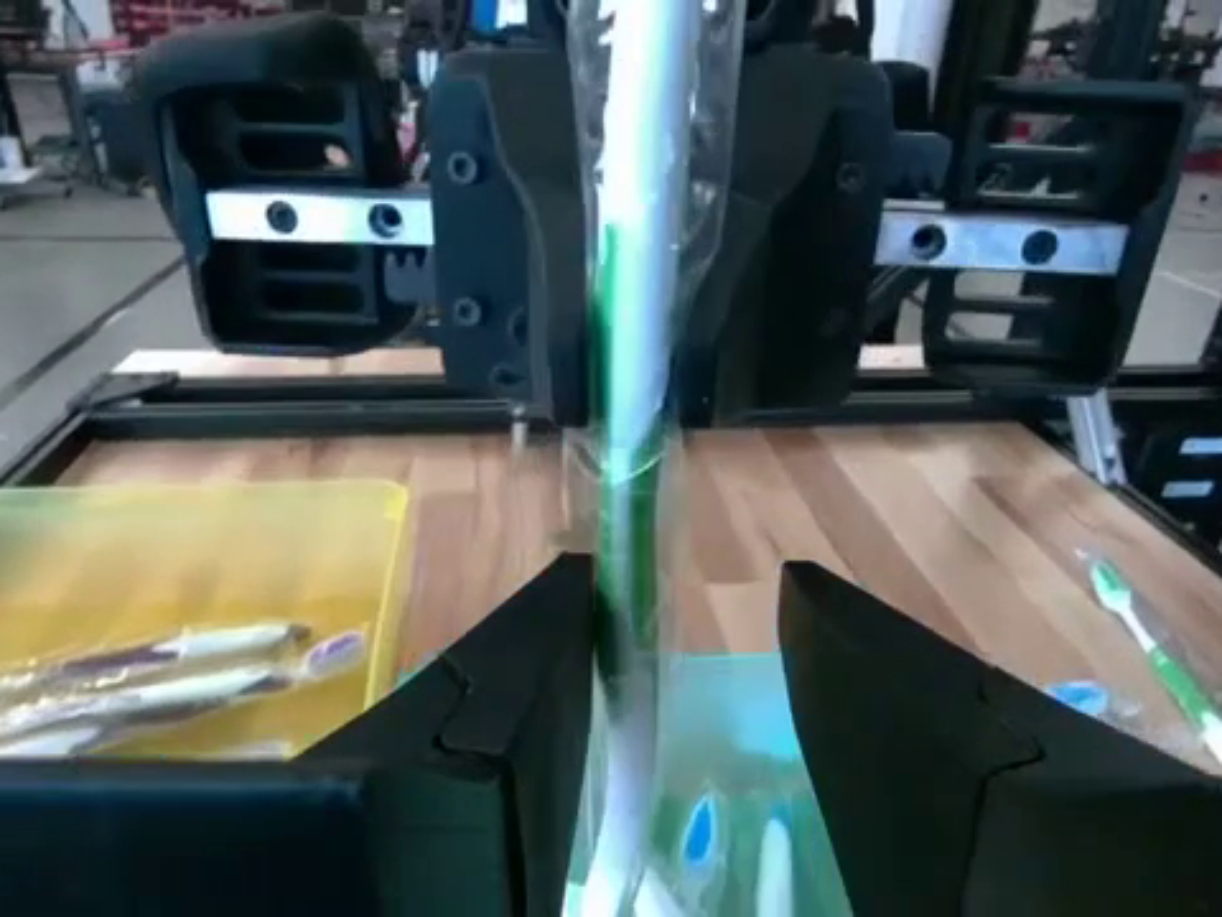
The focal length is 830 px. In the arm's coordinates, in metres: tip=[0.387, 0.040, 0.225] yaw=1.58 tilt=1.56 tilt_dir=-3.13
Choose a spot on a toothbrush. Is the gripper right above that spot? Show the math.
Toothbrush: pixel (635, 304)
Spot straight below the gripper: (689, 608)
Error right in the picture ≈ -0.007 m
Error up in the picture ≈ -0.004 m
Picture right, in the arm's axes = (cos(yaw), sin(yaw)) = (cos(1.58), sin(1.58)) = (-0.009, 1.000)
Picture up, in the arm's axes = (-sin(yaw), cos(yaw)) = (-1.000, -0.009)
Move = error right × picture right + error up × picture up = -0.007 × (-0.009, 1.000) + (-0.004) × (-1.000, -0.009) = (0.004, -0.007) m
New position = tip + move = (0.387, 0.040) + (0.004, -0.007) = (0.391, 0.033) m
Distance to move = √(0.004² + (-0.007)²) = 0.008 m
Lined up (within 0.02 m)? 0.008 < 0.02, so yes
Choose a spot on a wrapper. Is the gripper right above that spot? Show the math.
Wrapper: pixel (614, 599)
Spot straight below the gripper: (689, 608)
Error right in the picture ≈ -0.010 m
Error up in the picture ≈ -0.007 m
Picture right, in the arm's axes = (cos(yaw), sin(yaw)) = (cos(1.58), sin(1.58)) = (-0.009, 1.000)
Picture up, in the arm's axes = (-sin(yaw), cos(yaw)) = (-1.000, -0.009)
Move = error right × picture right + error up × picture up = -0.010 × (-0.009, 1.000) + (-0.007) × (-1.000, -0.009) = (0.007, -0.010) m
New position = tip + move = (0.387, 0.040) + (0.007, -0.010) = (0.394, 0.030) m
Distance to move = √(0.007² + (-0.010)²) = 0.012 m
Lined up (within 0.02 m)? 0.012 < 0.02, so yes
